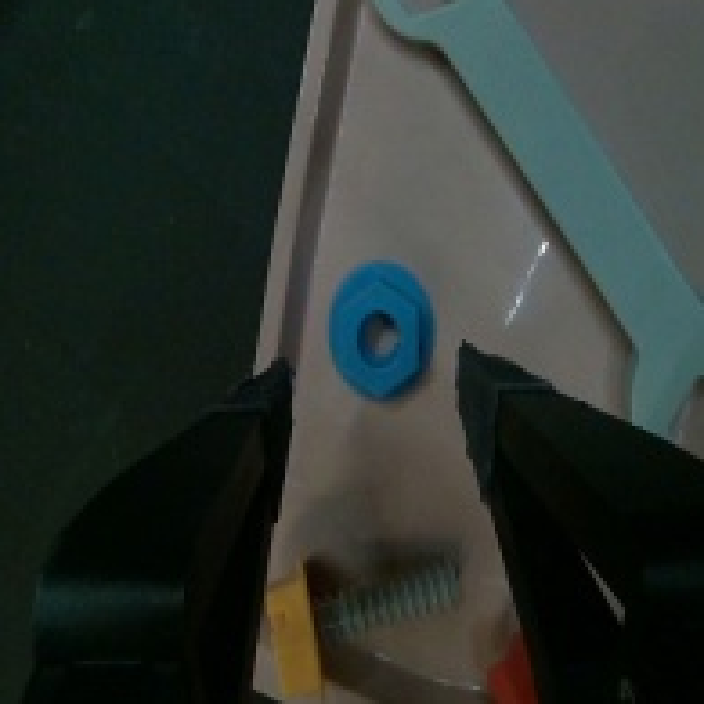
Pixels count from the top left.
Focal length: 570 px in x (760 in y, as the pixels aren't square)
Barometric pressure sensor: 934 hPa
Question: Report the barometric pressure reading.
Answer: 934 hPa

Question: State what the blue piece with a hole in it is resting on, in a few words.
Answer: A pale tray

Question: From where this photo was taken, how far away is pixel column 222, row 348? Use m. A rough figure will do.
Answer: 0.20

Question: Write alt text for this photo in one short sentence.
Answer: Two dark gripper fingers reach toward a blue toy nut on a pale tray, with a light blue-green wrench nearby.

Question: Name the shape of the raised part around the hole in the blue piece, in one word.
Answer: Hexagon

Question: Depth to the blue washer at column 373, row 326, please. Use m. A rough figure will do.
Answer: 0.19

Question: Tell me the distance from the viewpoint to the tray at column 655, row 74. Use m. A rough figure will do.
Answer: 0.17

